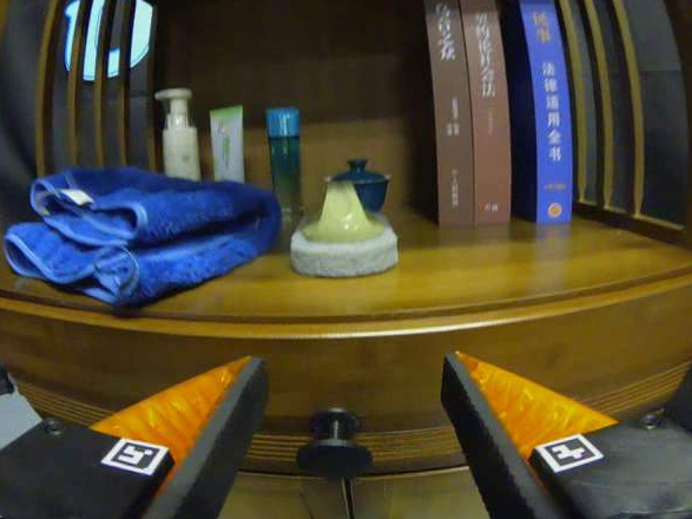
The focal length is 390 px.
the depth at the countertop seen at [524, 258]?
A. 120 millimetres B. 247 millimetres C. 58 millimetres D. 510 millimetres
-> B
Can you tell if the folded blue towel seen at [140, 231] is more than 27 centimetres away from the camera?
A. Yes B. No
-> B
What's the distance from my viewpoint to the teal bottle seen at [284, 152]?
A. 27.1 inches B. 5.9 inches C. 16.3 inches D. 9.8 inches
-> C
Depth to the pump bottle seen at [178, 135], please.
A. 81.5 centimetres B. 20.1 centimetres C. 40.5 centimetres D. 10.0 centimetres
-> C
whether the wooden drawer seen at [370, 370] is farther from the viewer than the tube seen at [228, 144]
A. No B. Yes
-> A
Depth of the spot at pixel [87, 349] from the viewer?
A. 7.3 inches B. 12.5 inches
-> A
